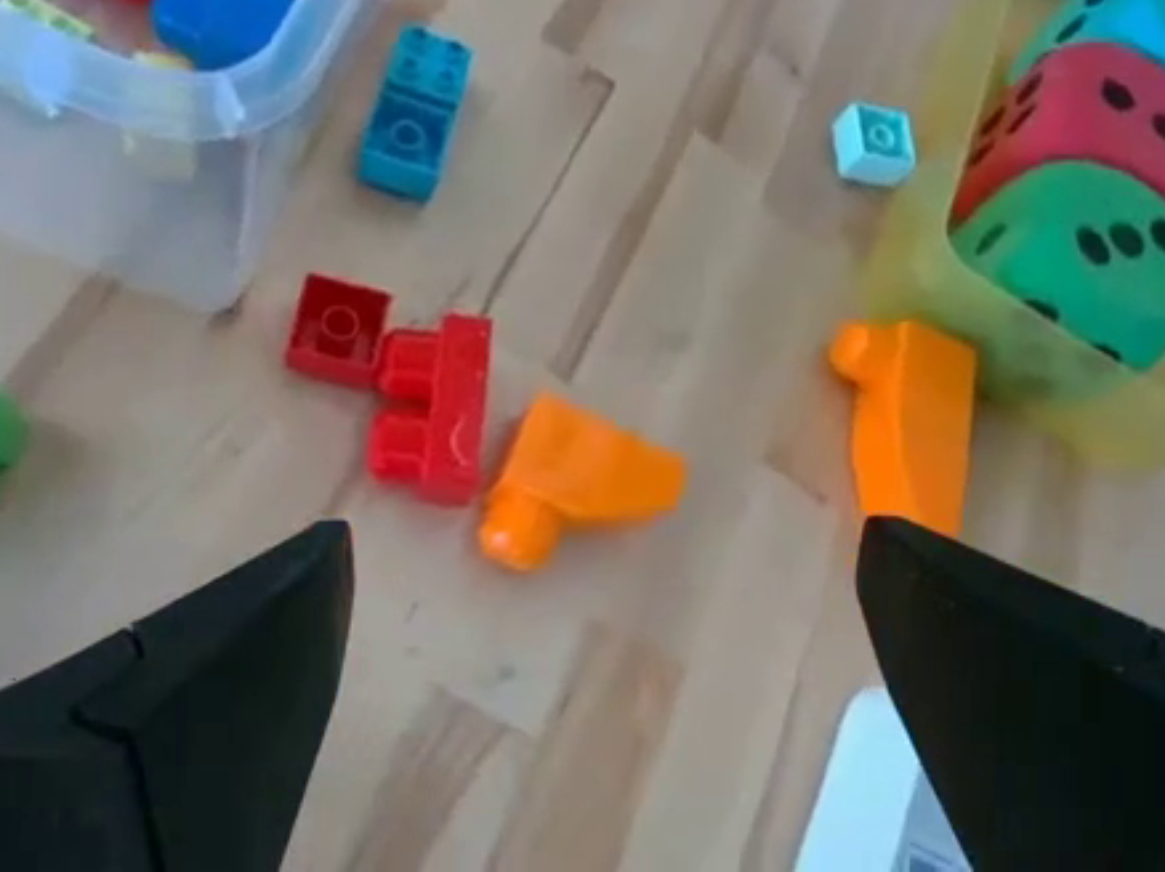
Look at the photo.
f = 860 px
If you faced the camera, which of your ears, right or left, would be nearer to the red block near (341, 309)?
Right.
In image pixels, stepping by dx = x of the orange block near (589, 477) minus x of the red block near (341, 309) moves you which way, left or right?
Right.
If the image is revealed gradually from the bottom up, which of the red block near (341, 309) or the orange block near (589, 477) appears last?
The red block.
